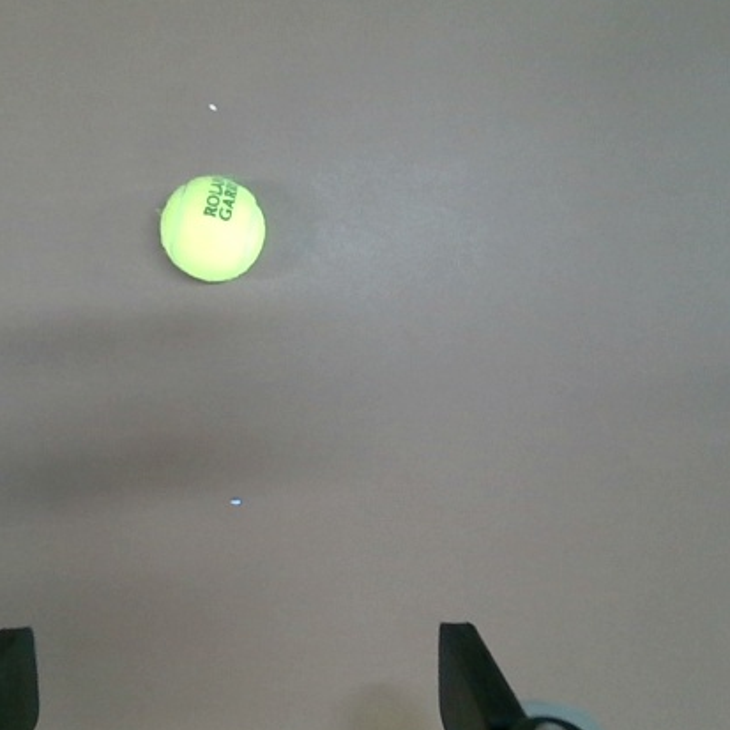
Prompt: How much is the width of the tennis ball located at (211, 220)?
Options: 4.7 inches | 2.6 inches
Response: 2.6 inches

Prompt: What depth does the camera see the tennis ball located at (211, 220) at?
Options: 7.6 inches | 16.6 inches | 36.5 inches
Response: 16.6 inches

